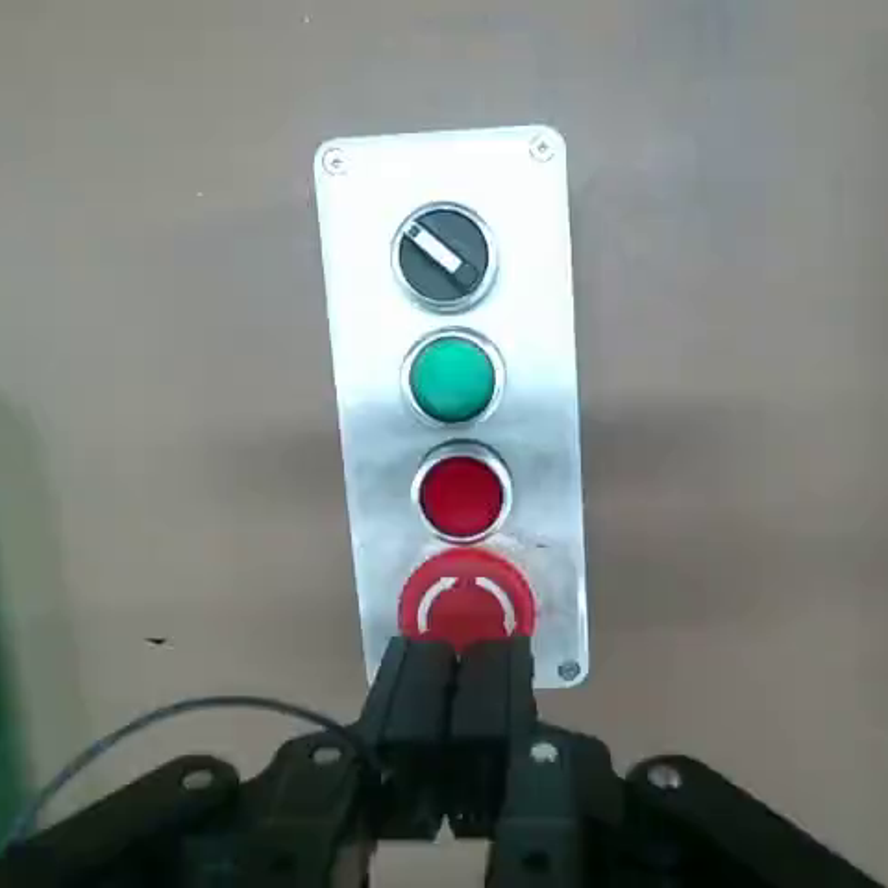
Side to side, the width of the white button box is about 2.8 inches.
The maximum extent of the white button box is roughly 5.0 inches.
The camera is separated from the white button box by 8.1 inches.
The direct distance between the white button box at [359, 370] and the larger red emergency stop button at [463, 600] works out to 2.8 inches.
